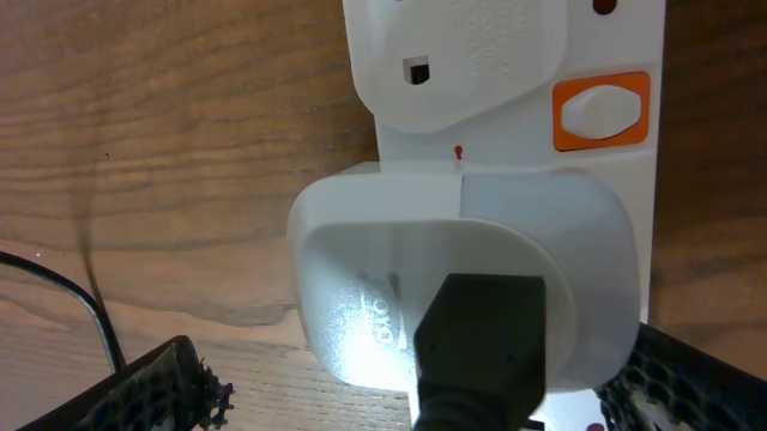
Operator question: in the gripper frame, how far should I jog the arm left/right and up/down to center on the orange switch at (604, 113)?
right: 0.050 m, then up: 0.056 m

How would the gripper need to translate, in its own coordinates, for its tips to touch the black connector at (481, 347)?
right: 0.013 m, then up: 0.037 m, then back: 0.036 m

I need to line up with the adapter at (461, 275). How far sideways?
right: 0.015 m

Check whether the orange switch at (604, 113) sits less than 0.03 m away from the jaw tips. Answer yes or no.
no

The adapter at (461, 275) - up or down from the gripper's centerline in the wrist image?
up

